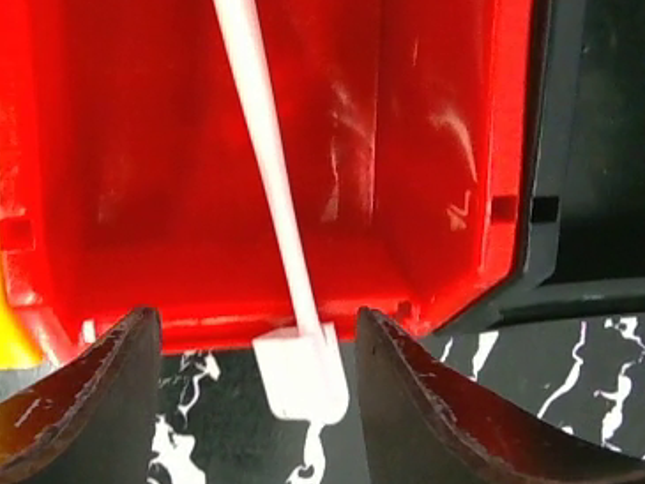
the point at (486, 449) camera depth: 7.6 centimeters
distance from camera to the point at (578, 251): 25.1 centimeters
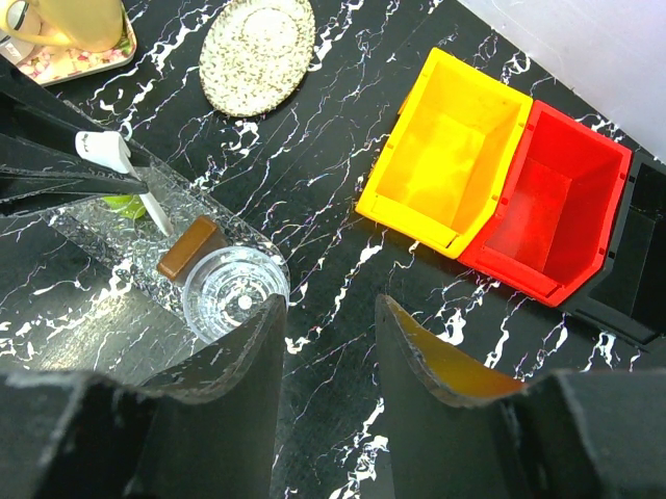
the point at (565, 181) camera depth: 49.7 centimeters
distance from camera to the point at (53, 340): 38.4 centimeters
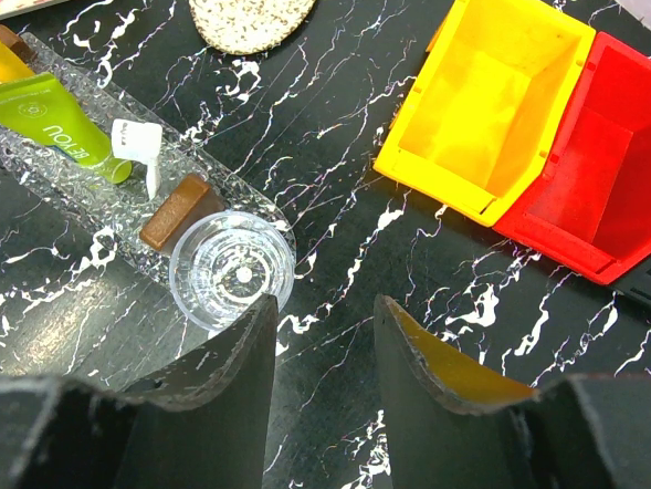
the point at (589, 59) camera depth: 35.5 centimeters
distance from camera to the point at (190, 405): 5.9 centimeters
